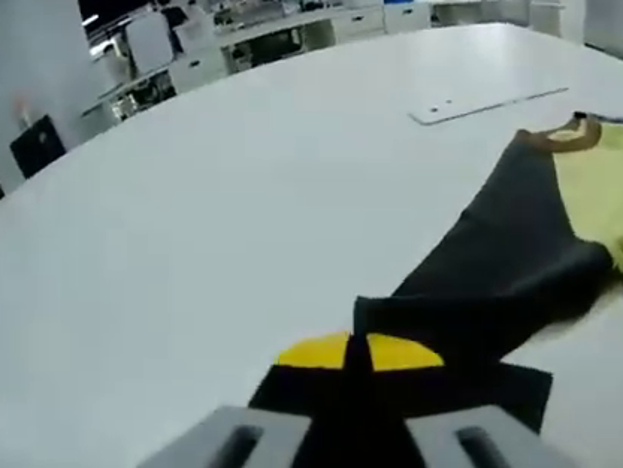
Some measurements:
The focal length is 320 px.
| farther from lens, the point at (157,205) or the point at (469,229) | the point at (157,205) |
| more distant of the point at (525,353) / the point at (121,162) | the point at (121,162) |
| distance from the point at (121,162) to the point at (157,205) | 0.268 metres |
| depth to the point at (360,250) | 0.228 metres |
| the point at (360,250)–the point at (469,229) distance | 0.081 metres |
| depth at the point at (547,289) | 0.144 metres |
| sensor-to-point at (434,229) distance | 0.223 metres |
